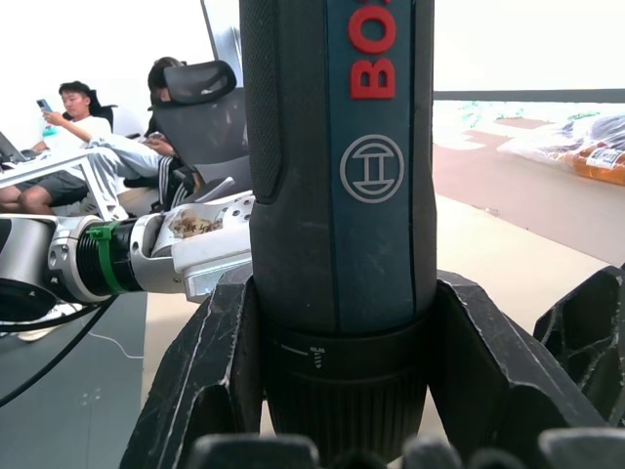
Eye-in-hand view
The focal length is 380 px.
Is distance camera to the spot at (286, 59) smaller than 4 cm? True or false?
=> false
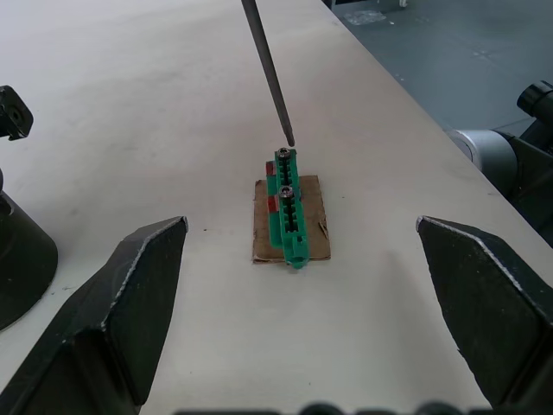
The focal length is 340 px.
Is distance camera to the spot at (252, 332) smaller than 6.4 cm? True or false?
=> false
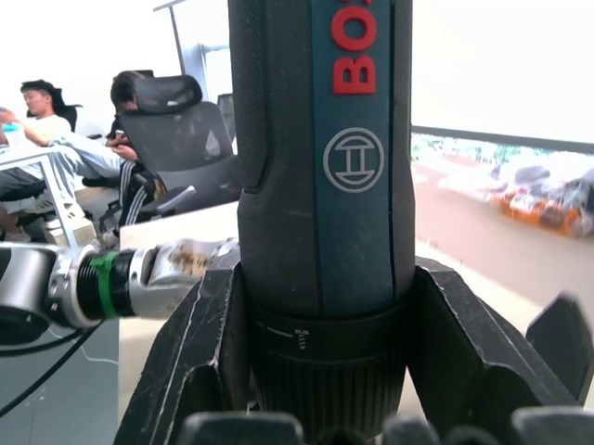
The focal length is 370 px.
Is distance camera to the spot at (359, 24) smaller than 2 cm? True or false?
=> false
